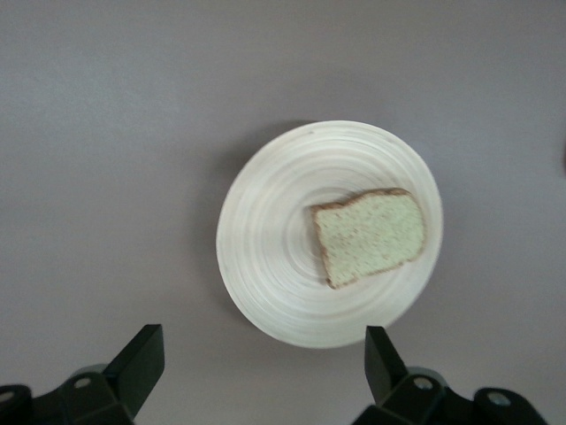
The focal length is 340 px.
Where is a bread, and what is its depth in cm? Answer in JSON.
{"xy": [370, 234], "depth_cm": 45.7}
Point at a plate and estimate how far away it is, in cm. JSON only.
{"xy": [321, 163], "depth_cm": 43.4}
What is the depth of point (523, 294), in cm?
58.4
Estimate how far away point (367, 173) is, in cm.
45.2
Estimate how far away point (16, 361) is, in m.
0.42
